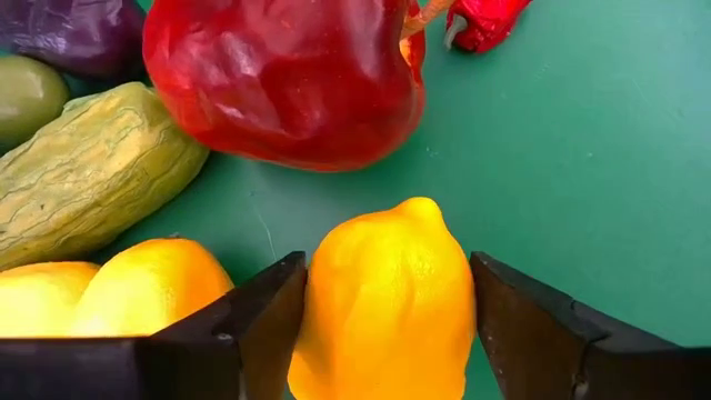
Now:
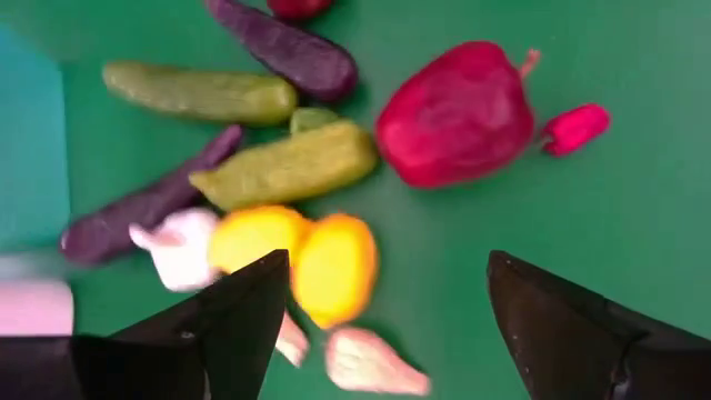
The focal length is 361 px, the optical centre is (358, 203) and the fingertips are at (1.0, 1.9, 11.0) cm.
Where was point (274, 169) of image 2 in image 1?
[5, 194]
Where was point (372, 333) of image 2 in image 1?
out of view
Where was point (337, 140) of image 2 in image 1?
[110, 114]
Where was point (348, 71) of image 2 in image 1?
[122, 15]
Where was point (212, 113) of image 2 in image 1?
out of view
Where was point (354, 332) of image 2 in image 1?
out of view
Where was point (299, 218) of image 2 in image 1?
[80, 269]
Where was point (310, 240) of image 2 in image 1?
[82, 297]
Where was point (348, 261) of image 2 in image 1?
[146, 307]
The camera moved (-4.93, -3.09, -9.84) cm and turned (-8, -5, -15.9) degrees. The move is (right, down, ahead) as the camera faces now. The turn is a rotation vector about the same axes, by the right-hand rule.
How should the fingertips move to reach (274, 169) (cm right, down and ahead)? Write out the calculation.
Same point in image 1: (5, 194)
Lens distortion: small
Corrected for the turn = (5, 194) rotated by (8, 5, 15.9) degrees = (74, 58)
Shift in x = 74 - 274 = -200 px
Pixels from centre = 74 - 358 = -284 px
Depth = (focal length * move right - pixels from centre * move ahead) / shift = (361 * (-4.93) - (-284) * (-9.84)) / (-200) = (-1779.73 - 2794.56) / (-200) = -4574.29 / (-200) = 22.9 cm
Right of the camera = (x - centre x) * depth / focal length = (274 - 358) * 22.9 / 361 = -5.3 cm
Down from the camera = (y - centre y) * depth / focal length = (169 - 203) * 22.9 / 361 = -2.2 cm
Offset = (right, down, depth) - fingertips = (-5.3, -2.2, 22.9) - (1.0, 1.9, 11.0) = (-6.3, -4.1, 11.9) cm
Between the fingers? no
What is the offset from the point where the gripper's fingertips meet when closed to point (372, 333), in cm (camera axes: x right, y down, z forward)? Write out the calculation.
Same point in image 1: out of view, so can't triangulate
Depth: about 22.4 cm
Right of the camera = (x - centre x) * depth / focal length = (372 - 358) * 22.4 / 361 = 0.9 cm
Down from the camera = (y - centre y) * depth / focal length = (333 - 203) * 22.4 / 361 = 8.1 cm
Offset = (right, down, depth) - fingertips = (0.9, 8.1, 22.4) - (1.0, 1.9, 11.0) = (-0.1, 6.2, 11.4) cm
Between the fingers? no
